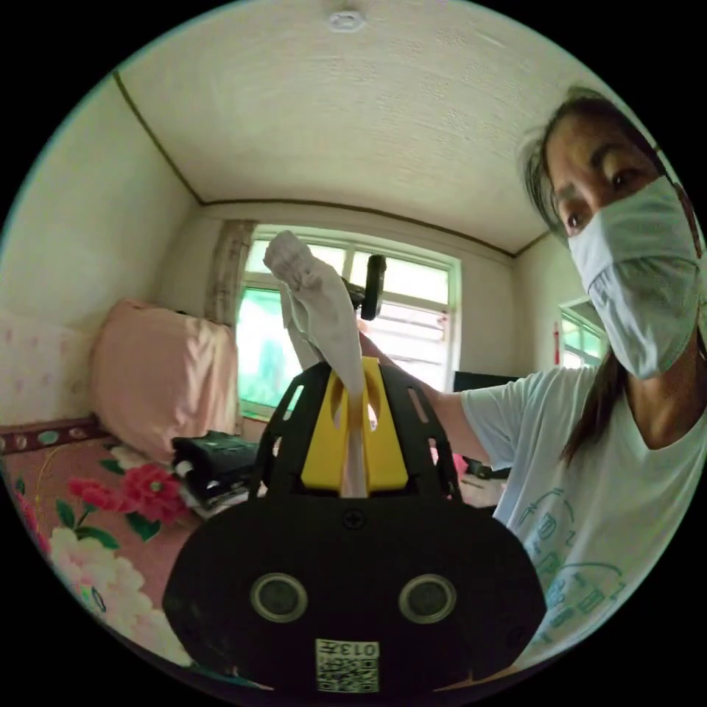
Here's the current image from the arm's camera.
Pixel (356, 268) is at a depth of 6.1 ft.
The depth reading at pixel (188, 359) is 3.7 ft.
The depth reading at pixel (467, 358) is 5.8 ft.
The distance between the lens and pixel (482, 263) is 6.1 ft.
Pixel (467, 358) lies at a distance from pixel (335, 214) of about 6.1 ft.
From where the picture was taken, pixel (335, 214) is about 5.7 ft away.
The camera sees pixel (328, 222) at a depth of 5.7 ft.
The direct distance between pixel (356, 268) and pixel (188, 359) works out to 5.2 ft.
